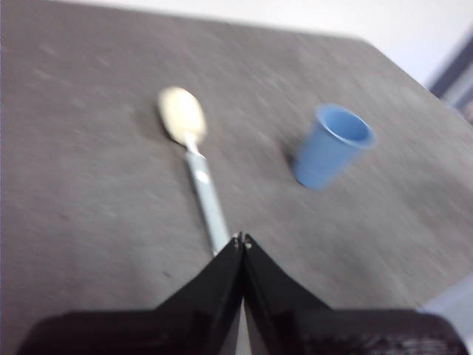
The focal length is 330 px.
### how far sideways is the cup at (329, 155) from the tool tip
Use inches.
I'd say 5 in to the right.

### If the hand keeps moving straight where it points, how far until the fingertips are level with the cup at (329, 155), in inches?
13 in or so.

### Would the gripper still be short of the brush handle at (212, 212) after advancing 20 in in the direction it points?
No.

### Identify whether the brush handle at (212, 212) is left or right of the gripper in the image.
Left for the brush handle at (212, 212).

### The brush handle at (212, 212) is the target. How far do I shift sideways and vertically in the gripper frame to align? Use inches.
The gripper should go 1 in to the left and 4 in down.

